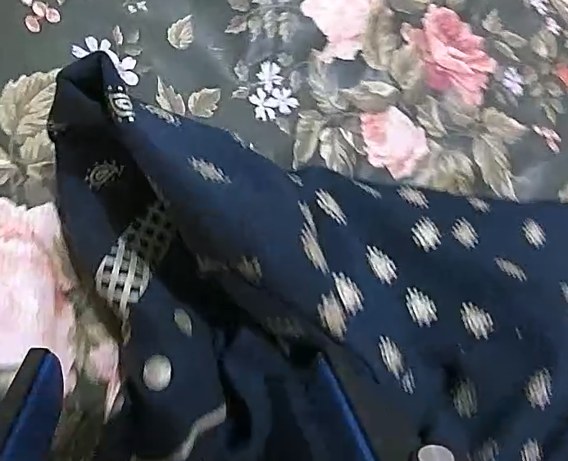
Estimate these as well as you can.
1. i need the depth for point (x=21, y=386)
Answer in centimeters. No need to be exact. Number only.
8
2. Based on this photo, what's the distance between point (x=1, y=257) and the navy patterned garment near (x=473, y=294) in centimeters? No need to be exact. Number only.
16
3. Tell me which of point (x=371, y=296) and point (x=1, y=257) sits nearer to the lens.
point (x=1, y=257)
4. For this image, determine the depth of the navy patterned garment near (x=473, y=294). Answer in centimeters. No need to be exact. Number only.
17
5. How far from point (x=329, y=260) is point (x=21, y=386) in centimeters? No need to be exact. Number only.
10
